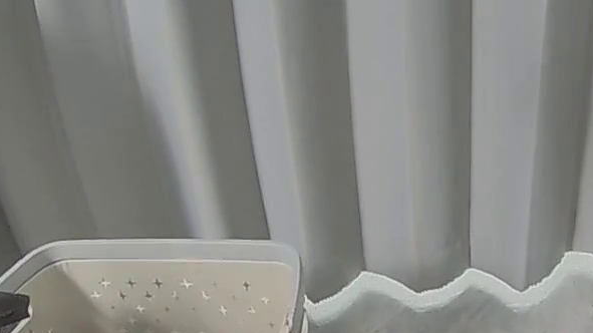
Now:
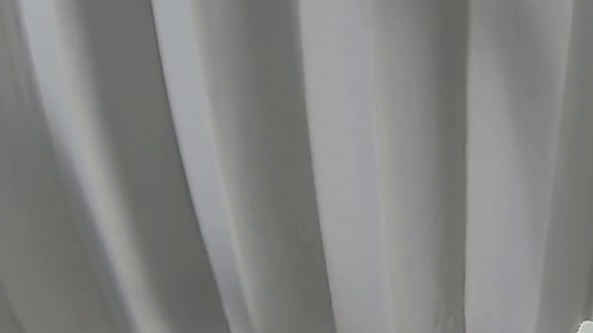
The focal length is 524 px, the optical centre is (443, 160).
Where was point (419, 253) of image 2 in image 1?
[435, 181]
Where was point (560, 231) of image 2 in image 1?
[544, 163]
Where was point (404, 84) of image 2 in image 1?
[426, 47]
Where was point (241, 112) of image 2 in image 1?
[303, 67]
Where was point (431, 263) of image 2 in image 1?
[444, 190]
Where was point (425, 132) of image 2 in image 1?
[441, 84]
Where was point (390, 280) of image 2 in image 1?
[412, 202]
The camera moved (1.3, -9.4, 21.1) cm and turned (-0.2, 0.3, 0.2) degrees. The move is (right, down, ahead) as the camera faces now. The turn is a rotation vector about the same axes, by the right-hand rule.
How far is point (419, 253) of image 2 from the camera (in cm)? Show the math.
Match in image 1: (435, 181)
Lens distortion: small
Corrected for the turn = (435, 181) rotated by (0.2, -0.3, -0.2) degrees = (432, 179)
Parallax in y = 179 - 253 = -74 px
Pixels from centre = 179 - 160 = 19 px
Depth = (focal length × move down - pixels from centre × move ahead) / parallax = (524 × (-9.4) - 19 × 21.1) / (-74) = (-4925.6 - 400.9) / (-74) = -5326.5 / (-74) = 72.0 cm
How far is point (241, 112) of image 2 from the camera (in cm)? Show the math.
Match in image 1: (303, 67)
Lens distortion: too large to triangulate
Depth by eye ≈ 59.9 cm
